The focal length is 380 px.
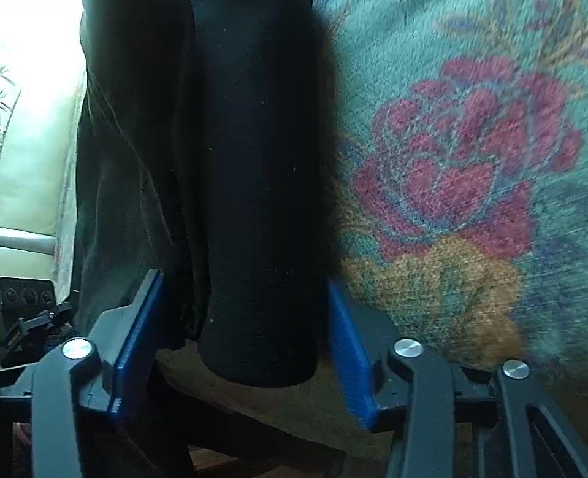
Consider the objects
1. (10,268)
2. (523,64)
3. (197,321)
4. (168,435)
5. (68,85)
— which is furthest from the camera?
(68,85)

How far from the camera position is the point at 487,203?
8.2 cm

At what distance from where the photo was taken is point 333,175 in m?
0.13

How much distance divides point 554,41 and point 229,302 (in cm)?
11.7

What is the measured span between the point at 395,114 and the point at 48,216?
1347mm

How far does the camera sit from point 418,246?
0.10m

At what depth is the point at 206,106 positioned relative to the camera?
120mm

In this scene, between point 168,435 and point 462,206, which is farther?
point 168,435

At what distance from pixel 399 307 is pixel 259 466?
585 millimetres

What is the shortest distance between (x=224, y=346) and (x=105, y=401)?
5.3cm

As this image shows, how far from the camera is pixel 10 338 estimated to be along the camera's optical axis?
0.31 meters

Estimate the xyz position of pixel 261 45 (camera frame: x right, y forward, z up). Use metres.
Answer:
(-0.010, 0.114, 0.065)

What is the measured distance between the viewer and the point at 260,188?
11.4 centimetres

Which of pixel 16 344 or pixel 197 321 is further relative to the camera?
pixel 16 344

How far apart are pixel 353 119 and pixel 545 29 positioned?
71 mm

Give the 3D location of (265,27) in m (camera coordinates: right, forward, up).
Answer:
(-0.008, 0.115, 0.072)

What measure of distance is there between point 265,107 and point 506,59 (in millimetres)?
75

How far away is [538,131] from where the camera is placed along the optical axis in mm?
70

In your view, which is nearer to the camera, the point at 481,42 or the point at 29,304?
the point at 481,42

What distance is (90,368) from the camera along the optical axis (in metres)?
0.07

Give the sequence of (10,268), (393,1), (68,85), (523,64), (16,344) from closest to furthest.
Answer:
(523,64) < (393,1) < (16,344) < (10,268) < (68,85)

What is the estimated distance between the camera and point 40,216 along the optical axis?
3.627ft

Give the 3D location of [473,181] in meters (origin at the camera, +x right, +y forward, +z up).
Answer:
(0.045, 0.085, 0.013)
